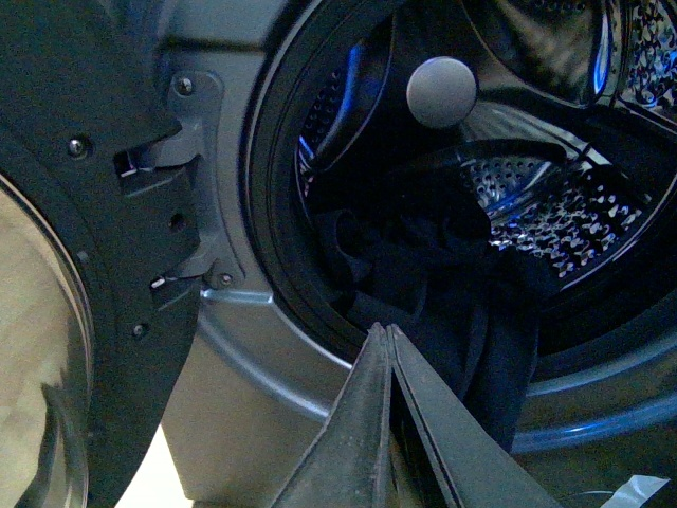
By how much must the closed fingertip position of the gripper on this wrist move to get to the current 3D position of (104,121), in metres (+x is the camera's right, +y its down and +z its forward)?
(-0.123, -0.085, 0.100)

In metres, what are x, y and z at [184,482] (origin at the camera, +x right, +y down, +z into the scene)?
(-0.197, 0.285, 0.539)

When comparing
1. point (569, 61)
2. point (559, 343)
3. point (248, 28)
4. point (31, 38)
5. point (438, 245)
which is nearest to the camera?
point (31, 38)

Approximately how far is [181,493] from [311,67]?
56.8 centimetres

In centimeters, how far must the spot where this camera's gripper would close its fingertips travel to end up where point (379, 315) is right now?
26.6

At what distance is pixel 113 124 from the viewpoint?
0.21 meters

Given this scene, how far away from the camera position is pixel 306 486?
0.06m

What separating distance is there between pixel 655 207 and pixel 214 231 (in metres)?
0.38

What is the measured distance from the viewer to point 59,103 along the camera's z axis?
0.597 ft

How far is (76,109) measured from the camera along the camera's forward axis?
7.43 inches

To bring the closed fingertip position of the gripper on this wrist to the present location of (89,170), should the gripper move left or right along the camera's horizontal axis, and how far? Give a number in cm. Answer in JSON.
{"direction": "left", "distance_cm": 13.1}

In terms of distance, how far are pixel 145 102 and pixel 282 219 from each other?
12.1 centimetres

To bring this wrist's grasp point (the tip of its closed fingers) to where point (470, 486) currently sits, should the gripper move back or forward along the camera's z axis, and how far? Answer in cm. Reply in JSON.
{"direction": "back", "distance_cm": 4.5}

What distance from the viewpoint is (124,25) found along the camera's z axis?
0.747 feet

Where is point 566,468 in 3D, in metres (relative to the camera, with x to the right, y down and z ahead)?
(0.240, 0.218, 0.439)

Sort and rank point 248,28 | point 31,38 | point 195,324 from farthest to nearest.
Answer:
point 195,324
point 248,28
point 31,38

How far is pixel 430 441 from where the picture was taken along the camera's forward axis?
6.5 cm

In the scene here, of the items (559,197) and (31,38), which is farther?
(559,197)

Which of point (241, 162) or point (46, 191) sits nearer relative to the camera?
point (46, 191)

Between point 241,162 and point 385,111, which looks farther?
point 385,111

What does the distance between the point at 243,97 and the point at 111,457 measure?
0.817 feet

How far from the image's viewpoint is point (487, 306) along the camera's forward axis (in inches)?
15.87

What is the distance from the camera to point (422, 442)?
0.07 meters

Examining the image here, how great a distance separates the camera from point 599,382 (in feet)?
1.26

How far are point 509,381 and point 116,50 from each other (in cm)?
36.2

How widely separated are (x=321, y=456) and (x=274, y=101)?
0.775 feet

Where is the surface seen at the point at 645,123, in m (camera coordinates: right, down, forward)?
(0.424, -0.189, 0.576)
